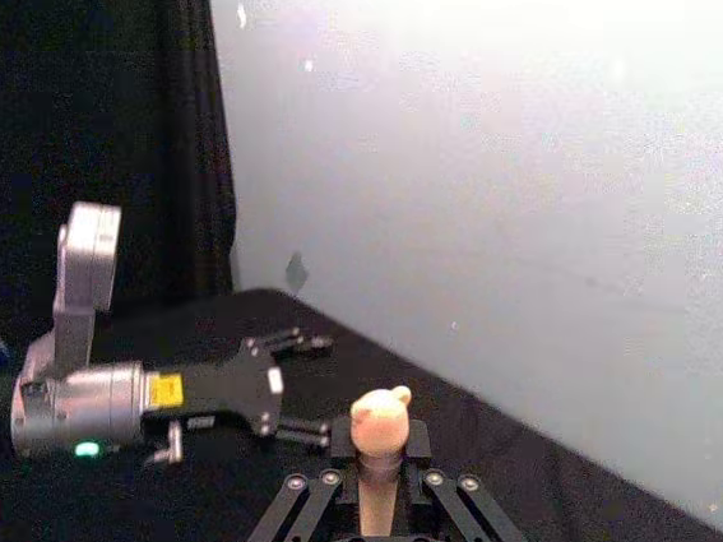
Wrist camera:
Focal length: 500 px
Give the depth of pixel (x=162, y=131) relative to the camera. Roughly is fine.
90 centimeters.

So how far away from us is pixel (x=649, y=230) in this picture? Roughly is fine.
42 centimeters.

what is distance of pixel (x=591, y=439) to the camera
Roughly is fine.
50 centimeters.

